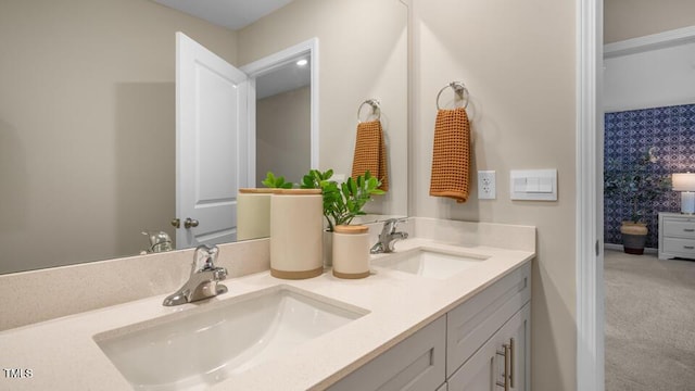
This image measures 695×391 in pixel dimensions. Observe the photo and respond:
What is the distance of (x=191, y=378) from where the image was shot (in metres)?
0.67

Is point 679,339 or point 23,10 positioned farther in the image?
point 679,339

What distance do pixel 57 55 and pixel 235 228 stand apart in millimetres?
526

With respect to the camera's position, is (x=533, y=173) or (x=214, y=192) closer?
(x=214, y=192)

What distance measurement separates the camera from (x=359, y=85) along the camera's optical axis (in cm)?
143

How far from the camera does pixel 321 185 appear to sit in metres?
1.07

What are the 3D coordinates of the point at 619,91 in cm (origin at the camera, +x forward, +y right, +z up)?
(470, 369, 141)

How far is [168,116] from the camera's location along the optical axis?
31.5 inches

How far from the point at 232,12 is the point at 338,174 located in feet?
2.08

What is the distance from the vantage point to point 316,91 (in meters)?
1.23

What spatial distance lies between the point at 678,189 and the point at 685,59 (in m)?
1.63

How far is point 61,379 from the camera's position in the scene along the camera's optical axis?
0.44 metres

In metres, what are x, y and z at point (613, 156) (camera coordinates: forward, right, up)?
(5.24, 4.01, 0.58)

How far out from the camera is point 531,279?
4.16 feet

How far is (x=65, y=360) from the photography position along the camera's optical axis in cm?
49

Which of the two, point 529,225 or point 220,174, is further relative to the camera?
point 529,225

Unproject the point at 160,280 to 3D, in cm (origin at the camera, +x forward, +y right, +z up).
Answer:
(78, -42, -19)

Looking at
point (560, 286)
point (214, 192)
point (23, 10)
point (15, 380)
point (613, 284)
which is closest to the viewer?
point (15, 380)

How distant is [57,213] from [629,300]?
3.89 meters

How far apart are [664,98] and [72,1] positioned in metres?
5.97

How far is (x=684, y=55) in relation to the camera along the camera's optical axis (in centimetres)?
402

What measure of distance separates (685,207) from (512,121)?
497 cm

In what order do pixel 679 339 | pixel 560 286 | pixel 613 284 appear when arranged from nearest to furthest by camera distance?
pixel 560 286
pixel 679 339
pixel 613 284
